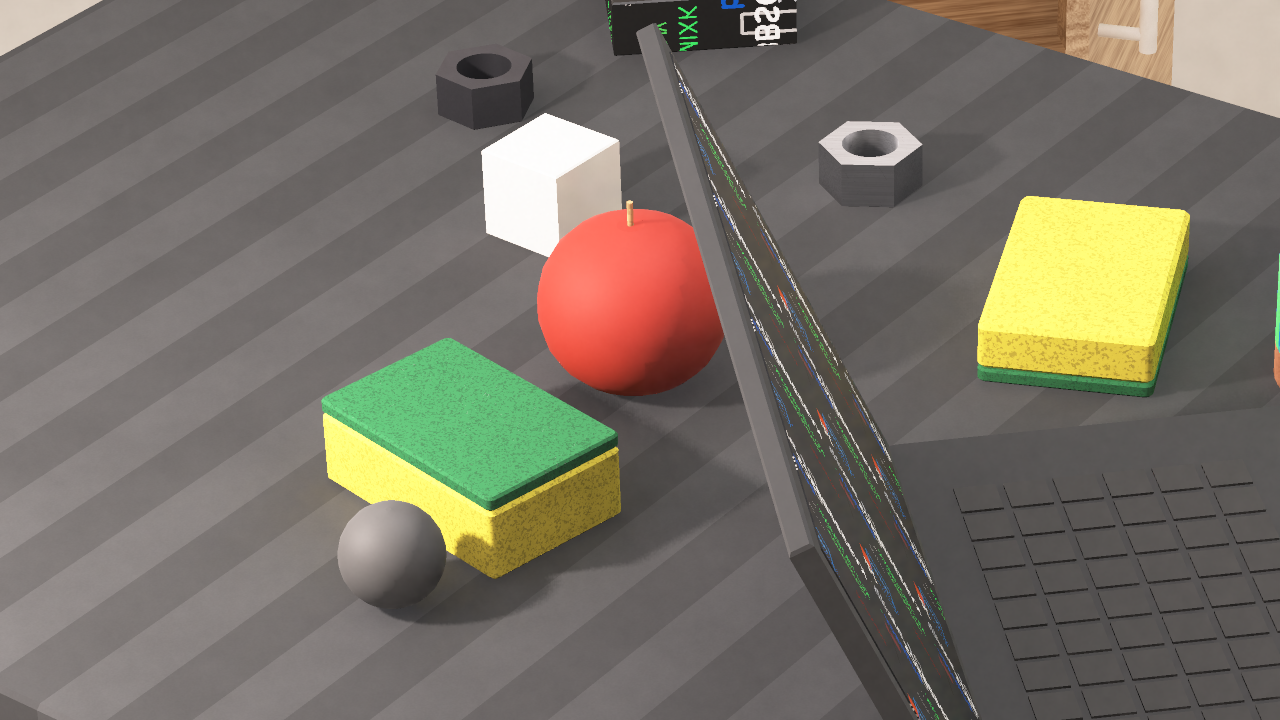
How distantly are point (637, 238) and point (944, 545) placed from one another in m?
0.183

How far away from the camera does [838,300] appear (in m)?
1.713

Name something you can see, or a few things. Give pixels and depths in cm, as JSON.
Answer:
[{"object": "ball", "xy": [391, 554], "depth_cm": 151.1}, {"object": "cube", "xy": [548, 182], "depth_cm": 172.9}]

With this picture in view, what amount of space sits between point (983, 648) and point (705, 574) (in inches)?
4.73

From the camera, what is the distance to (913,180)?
1784 mm

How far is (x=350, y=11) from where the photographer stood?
1952mm

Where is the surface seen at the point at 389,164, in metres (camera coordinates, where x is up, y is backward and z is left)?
(0.085, -1.824, 0.109)

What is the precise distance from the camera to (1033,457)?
1586 millimetres

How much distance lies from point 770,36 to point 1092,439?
0.374 metres

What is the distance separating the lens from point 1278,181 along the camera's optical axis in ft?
5.858

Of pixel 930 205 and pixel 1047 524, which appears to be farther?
pixel 930 205

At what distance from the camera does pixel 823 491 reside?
1.294 m

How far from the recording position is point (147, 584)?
5.101 feet

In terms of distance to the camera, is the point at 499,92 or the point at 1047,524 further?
the point at 499,92

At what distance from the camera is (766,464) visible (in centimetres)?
124.8

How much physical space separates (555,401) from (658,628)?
0.365 ft

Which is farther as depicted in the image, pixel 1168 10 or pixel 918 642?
pixel 1168 10

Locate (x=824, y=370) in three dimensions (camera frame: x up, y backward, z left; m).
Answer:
(-0.004, -1.484, -0.065)
